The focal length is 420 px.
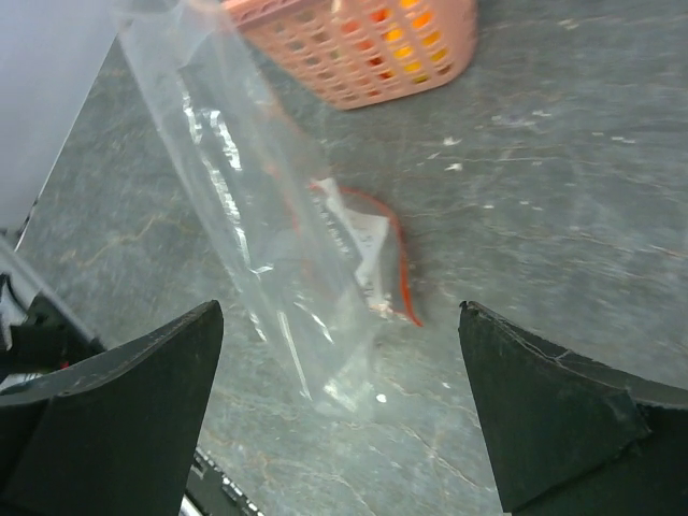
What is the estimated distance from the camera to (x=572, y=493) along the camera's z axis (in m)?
0.077

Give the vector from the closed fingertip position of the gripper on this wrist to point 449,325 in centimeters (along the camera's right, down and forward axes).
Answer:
(8.5, 3.5, 18.2)

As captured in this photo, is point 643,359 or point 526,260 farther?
point 526,260

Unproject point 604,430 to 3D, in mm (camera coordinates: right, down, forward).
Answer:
(42, 28, 67)

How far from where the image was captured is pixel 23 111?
0.652m

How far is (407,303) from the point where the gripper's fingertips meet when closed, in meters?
0.208

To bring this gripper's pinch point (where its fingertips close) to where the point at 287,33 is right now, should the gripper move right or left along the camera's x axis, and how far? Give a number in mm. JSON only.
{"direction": "left", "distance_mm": 36}

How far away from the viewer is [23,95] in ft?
2.114

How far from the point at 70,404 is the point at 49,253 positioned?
26.47 inches

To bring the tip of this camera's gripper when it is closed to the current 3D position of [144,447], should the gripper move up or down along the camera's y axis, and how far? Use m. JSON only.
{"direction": "down", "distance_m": 0.025}

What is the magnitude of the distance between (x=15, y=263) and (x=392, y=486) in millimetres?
654

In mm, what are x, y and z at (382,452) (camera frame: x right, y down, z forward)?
(31, 155, 336)

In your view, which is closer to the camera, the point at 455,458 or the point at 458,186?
the point at 455,458

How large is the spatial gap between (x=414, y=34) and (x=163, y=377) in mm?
285

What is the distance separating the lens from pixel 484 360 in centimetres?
12.4

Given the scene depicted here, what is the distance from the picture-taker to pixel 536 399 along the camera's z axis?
0.296ft

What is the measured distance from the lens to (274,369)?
39.7 cm

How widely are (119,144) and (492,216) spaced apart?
0.517 meters

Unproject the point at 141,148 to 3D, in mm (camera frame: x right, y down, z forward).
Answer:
(-271, -148, 558)

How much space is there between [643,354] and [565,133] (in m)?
0.167

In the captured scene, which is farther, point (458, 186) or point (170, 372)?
point (458, 186)

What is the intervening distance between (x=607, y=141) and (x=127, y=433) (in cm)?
34.6

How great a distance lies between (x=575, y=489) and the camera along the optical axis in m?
0.076

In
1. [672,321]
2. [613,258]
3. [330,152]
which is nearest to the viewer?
[672,321]

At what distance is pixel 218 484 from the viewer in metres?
0.399

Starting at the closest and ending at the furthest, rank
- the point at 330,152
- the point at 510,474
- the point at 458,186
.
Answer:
the point at 510,474 → the point at 458,186 → the point at 330,152

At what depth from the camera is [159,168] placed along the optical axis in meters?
0.533
